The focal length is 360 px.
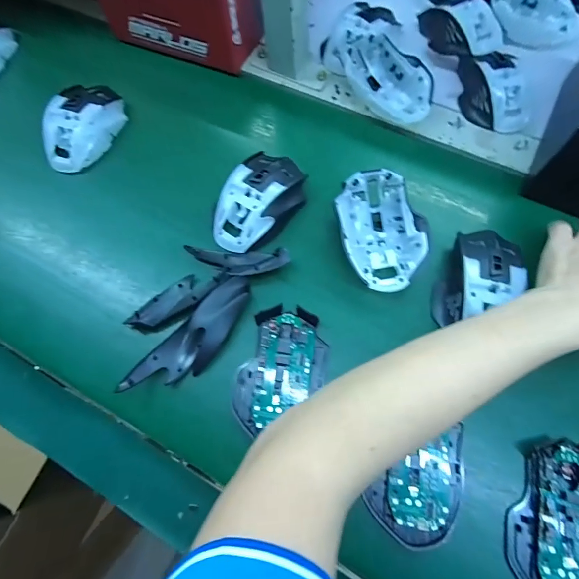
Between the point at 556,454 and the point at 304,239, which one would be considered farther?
the point at 304,239

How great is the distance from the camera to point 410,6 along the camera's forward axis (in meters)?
0.470

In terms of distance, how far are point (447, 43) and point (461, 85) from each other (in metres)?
0.048

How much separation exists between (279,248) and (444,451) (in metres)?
0.221

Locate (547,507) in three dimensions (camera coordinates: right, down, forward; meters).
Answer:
(0.191, 0.162, 0.268)

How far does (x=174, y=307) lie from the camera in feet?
1.115

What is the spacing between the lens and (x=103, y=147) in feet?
1.338

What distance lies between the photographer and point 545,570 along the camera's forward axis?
0.255 metres

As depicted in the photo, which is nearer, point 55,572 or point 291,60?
point 291,60

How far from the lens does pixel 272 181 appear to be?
351 millimetres

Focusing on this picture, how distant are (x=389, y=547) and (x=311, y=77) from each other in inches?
18.86

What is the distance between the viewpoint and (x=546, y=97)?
398 millimetres

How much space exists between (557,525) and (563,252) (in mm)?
202

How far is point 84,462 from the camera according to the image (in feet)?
0.961

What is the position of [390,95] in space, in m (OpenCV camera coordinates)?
(0.114, -0.218, 0.405)

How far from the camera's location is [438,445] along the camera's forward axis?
28.4cm

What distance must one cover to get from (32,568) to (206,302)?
504 millimetres

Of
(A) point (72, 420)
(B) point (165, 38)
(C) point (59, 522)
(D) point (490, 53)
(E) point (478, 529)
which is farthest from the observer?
(C) point (59, 522)

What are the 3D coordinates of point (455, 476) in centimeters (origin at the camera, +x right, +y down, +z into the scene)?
(13.0, 14.6, 28.1)

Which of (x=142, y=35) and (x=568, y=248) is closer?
(x=568, y=248)

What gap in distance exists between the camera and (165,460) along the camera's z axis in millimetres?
301

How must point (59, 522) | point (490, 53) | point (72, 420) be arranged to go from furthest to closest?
point (59, 522), point (490, 53), point (72, 420)

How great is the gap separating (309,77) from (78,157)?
28.1 centimetres
